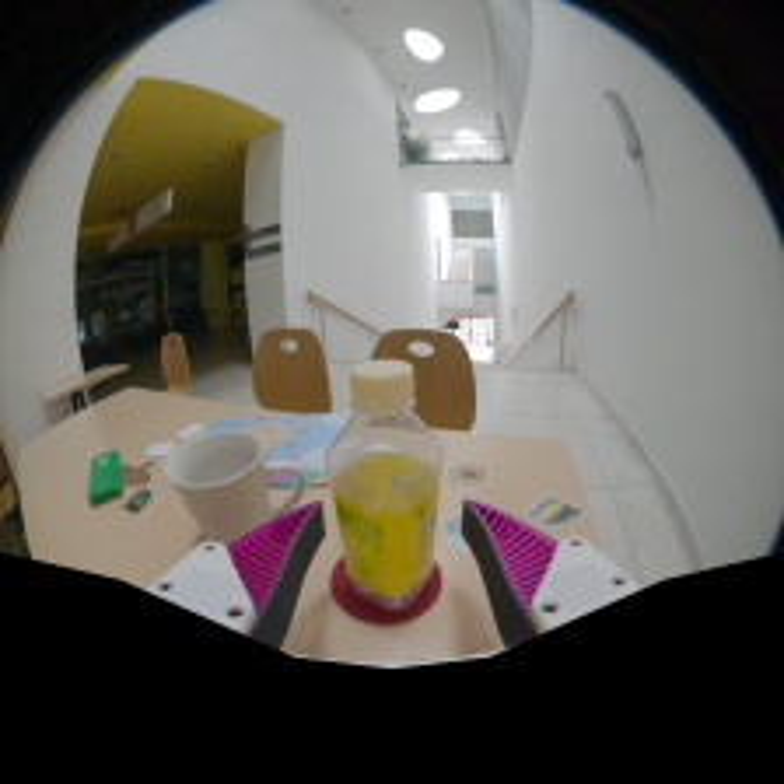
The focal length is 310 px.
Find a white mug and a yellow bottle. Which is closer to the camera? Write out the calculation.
White mug: pixel (222, 495), depth: about 18.7 cm
Yellow bottle: pixel (386, 467), depth: about 14.0 cm
Depths: 14.0 < 18.7
Closer to the camera: yellow bottle
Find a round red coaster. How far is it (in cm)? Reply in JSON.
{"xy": [362, 607], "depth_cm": 18.4}
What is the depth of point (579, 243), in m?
2.437
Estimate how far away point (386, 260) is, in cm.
547.9
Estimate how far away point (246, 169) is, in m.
2.625
